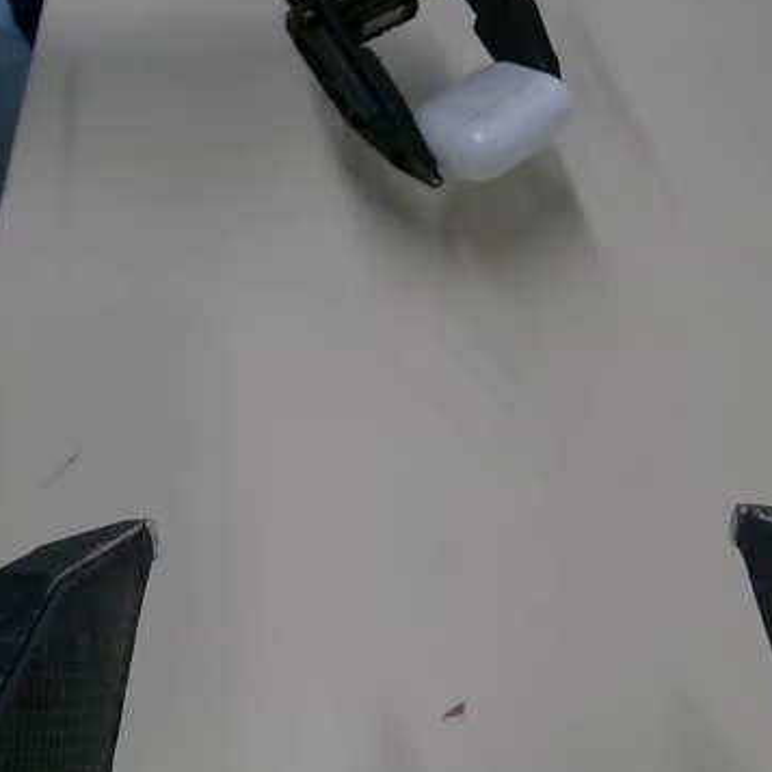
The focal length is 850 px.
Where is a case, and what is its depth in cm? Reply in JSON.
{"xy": [500, 117], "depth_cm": 28.0}
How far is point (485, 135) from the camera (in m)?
0.278
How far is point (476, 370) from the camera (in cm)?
28.9
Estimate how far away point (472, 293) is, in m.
0.307
